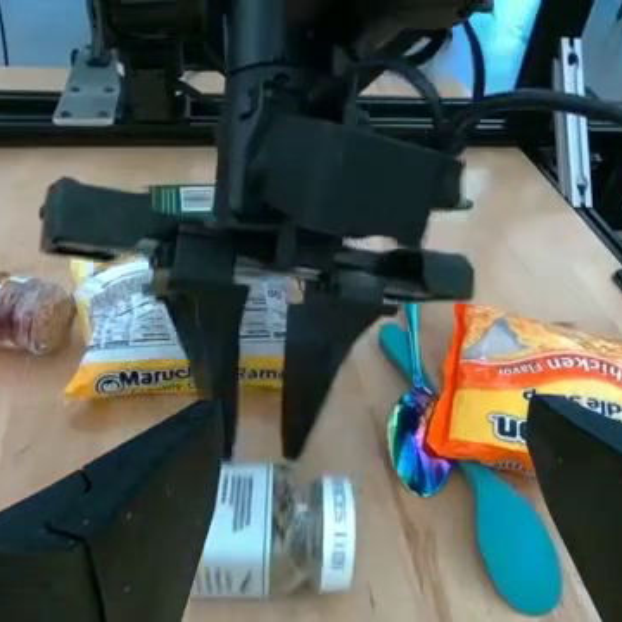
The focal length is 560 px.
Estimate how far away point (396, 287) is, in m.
0.246
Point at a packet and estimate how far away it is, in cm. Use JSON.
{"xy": [515, 356], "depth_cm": 30.3}
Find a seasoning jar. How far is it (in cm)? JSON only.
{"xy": [12, 311], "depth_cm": 29.5}
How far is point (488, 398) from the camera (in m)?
0.283
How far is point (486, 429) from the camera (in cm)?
26.9
